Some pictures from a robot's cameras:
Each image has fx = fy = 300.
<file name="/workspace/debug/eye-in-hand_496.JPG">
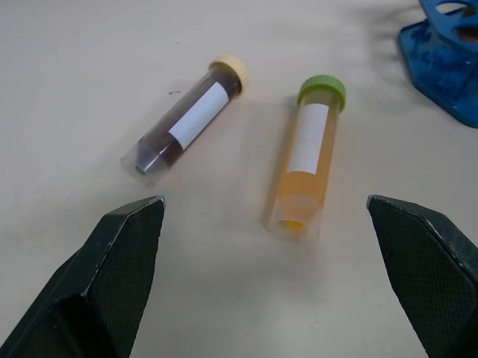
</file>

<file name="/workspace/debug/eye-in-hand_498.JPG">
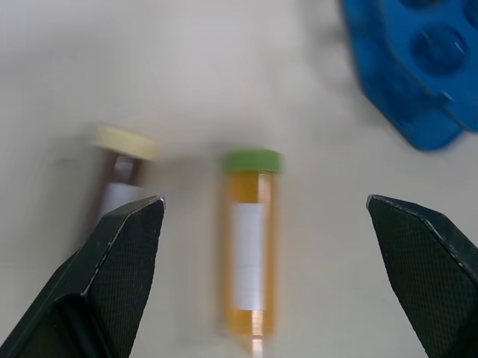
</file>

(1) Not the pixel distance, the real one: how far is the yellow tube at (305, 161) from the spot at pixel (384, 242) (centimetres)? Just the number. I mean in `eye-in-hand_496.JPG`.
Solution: 8.5
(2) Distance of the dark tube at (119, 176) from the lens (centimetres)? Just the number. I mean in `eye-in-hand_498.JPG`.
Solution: 15.8
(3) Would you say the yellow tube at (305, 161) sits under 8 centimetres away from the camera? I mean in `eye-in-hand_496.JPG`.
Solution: no
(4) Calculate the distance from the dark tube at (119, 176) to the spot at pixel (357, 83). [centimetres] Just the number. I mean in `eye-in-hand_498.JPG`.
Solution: 15.6
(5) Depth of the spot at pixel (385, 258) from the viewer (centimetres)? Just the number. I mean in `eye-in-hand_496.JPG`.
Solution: 9.1
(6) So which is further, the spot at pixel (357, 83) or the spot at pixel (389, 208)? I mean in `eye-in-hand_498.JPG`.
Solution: spot at pixel (357, 83)
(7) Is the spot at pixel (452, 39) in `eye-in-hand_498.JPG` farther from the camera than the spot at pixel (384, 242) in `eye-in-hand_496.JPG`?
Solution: yes
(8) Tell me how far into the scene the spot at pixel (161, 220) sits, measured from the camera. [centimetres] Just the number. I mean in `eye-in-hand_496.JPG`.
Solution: 9.9
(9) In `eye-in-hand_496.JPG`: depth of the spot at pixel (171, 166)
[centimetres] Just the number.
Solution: 20.8
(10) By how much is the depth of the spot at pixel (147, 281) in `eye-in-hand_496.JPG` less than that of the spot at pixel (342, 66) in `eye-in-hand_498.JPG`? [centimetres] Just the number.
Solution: 10.6
